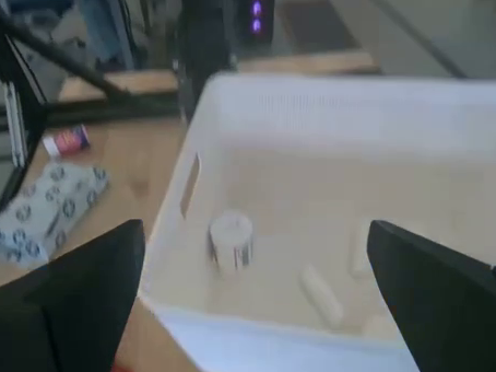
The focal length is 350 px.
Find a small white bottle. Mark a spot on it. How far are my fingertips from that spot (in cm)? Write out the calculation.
Where the fingertips would meet: pixel (255, 242), depth ≈ 10.9 cm
Small white bottle: pixel (229, 239), depth ≈ 41.8 cm
Forward = object depth - fingertip depth = 41.8 - 10.9 = 30.9 cm
Right of the fingertips ≈ 0.0 cm
Down from the fingertips ≈ 4.8 cm
Total distance = sqrt(forward^2 + right^2 + down^2) = sqrt(30.9^2 + 0.0^2 + 4.8^2) = 31.3 cm
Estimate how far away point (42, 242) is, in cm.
49.1
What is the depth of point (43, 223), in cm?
50.5
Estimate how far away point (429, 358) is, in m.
0.08
